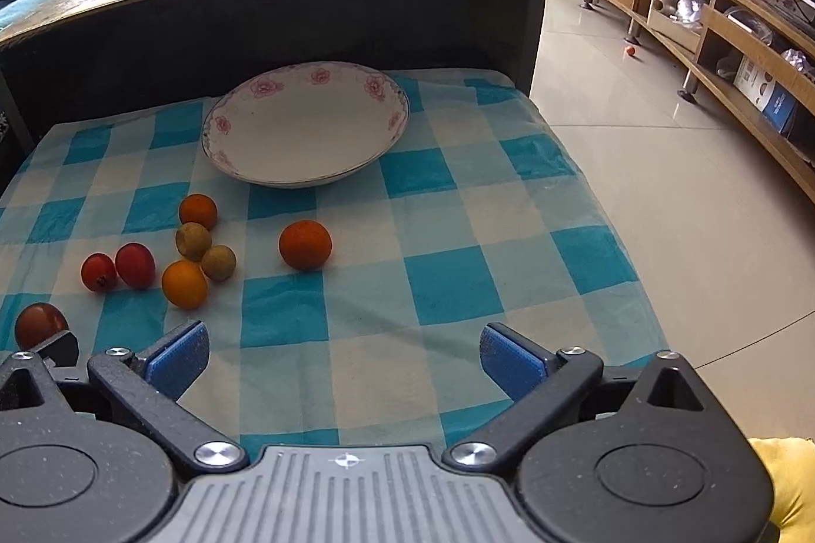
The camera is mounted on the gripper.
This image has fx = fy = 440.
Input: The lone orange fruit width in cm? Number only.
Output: 3.7
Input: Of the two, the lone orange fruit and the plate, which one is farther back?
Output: plate
